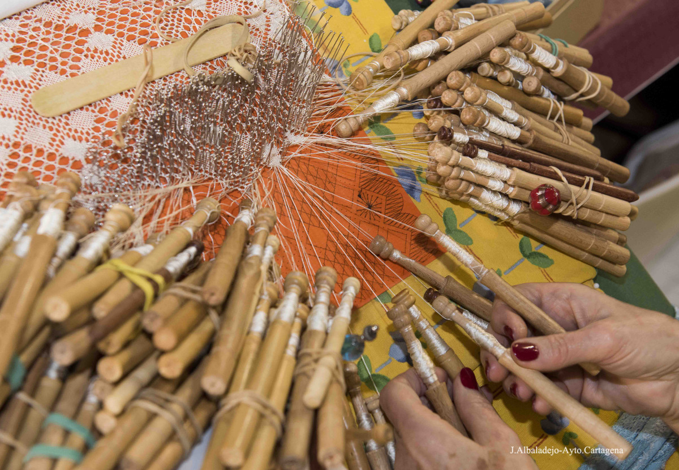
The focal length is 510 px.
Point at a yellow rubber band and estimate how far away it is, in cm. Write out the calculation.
Position in the image: (138, 278)
Edges: (108, 260), (159, 293)
Size in pixels = sqrt((159 - 108)**2 + (293 - 260)**2) = 61 px
Actual size ~ 2.9 cm
Depth = focal length * actual size / size in pixels = 510 * 2.9 / 61 = 24.2 cm
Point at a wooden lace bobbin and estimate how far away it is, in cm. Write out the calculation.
Position in the image: (537, 383)
Edges: (434, 300), (627, 453)
Size in pixels = sqrt((627 - 434)**2 + (453 - 300)**2) = 246 px
Actual size ~ 14.3 cm
Depth = focal length * actual size / size in pixels = 510 * 14.3 / 246 = 29.6 cm
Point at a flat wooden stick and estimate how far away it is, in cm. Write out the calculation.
Position in the image: (132, 72)
Edges: (34, 107), (240, 33)
Size in pixels = sqrt((240 - 34)**2 + (107 - 33)**2) = 219 px
Actual size ~ 14.9 cm
Depth = focal length * actual size / size in pixels = 510 * 14.9 / 219 = 34.7 cm
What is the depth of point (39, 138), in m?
0.325
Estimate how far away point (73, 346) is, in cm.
21.7
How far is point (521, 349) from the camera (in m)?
0.301
